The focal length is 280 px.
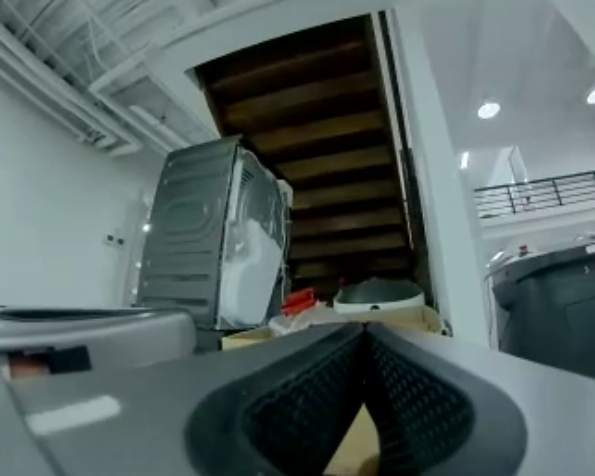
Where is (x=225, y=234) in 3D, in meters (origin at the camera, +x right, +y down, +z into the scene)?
(-0.295, -0.012, 1.172)

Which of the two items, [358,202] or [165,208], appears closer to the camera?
[165,208]

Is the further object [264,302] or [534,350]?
[264,302]

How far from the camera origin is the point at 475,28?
2901 millimetres

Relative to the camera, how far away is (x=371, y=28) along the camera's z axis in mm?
1270

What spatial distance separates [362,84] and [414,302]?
136.8cm

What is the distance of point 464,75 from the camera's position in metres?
3.747

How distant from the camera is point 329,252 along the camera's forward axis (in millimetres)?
2591

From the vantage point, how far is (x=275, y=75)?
170.4 cm

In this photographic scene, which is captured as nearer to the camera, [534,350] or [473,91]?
[534,350]

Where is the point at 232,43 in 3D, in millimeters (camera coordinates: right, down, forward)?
(-440, -1120, 1448)

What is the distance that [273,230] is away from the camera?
149.2 centimetres

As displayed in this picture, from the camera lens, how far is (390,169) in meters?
1.949

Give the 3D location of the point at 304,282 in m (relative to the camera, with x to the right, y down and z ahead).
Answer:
(0.069, 0.457, 2.919)

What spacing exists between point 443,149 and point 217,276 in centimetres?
96.0

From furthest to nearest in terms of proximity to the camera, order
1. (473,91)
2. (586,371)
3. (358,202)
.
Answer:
1. (473,91)
2. (358,202)
3. (586,371)

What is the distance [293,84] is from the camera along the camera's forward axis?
1.776m

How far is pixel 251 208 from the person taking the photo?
4.353ft

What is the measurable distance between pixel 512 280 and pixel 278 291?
103.1cm

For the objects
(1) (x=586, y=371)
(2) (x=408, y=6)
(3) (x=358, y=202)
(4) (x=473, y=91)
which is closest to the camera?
(1) (x=586, y=371)

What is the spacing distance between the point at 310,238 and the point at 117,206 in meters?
1.923

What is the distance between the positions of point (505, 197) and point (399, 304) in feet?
17.423

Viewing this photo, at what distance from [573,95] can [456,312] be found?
21.207 ft
